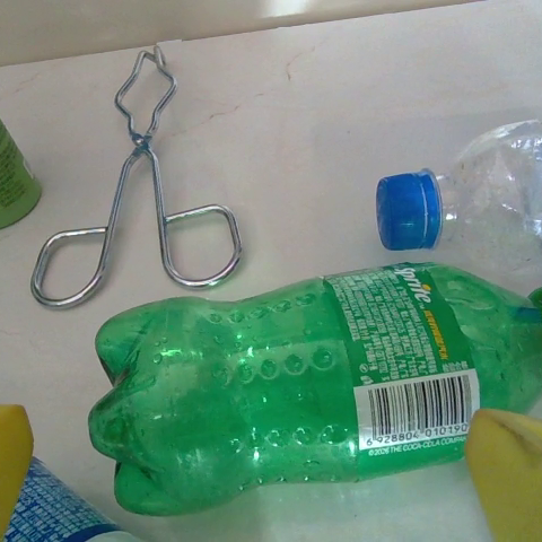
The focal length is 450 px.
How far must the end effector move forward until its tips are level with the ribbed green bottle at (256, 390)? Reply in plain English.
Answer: Along the gripper's pointing direction, the ribbed green bottle at (256, 390) lies ahead of the fingertips by 1.7cm.
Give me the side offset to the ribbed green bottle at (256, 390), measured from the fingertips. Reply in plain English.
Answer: Centering the tool tip on the ribbed green bottle at (256, 390) calls for a sideways translation of 0.2cm to the right.
